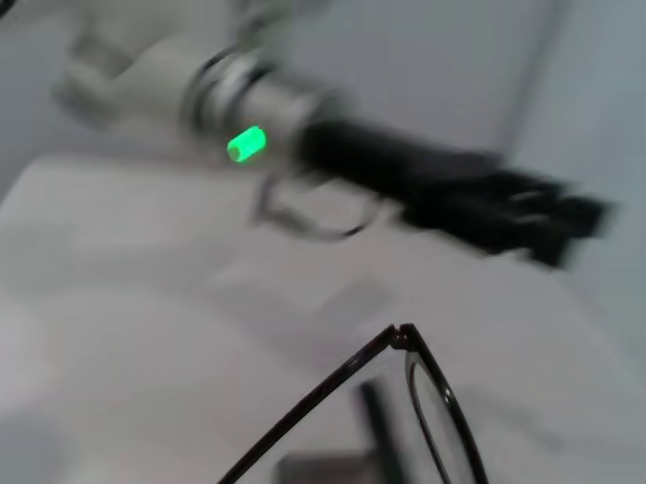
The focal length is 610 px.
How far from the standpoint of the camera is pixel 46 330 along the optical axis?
0.489 metres

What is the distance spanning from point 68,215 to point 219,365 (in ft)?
0.906

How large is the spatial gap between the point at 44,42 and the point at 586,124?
0.563 m

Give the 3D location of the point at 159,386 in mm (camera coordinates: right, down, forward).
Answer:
(-126, 107, 457)

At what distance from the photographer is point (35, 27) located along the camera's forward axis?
64.3cm

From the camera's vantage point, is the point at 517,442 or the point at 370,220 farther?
the point at 370,220

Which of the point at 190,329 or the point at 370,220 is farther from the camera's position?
the point at 370,220

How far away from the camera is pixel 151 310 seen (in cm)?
53.0

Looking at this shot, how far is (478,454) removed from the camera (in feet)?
1.462

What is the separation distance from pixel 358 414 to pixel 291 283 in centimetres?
17.4

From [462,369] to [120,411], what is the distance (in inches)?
11.02

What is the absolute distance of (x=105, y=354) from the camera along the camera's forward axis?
0.477 metres

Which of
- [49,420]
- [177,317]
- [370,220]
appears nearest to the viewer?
[49,420]

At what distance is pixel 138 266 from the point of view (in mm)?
584

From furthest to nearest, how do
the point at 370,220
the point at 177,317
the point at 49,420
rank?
the point at 370,220 → the point at 177,317 → the point at 49,420

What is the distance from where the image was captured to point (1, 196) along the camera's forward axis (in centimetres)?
72.5

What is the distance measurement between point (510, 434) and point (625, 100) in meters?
0.313

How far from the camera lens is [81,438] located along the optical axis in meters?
0.408

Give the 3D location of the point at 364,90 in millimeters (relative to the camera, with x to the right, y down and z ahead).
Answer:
(42, -183, 728)

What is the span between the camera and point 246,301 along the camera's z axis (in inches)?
22.15

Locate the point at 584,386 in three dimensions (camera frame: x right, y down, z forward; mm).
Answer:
(225, 127, 544)

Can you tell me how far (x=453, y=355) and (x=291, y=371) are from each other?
0.151m

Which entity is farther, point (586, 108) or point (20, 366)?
point (586, 108)
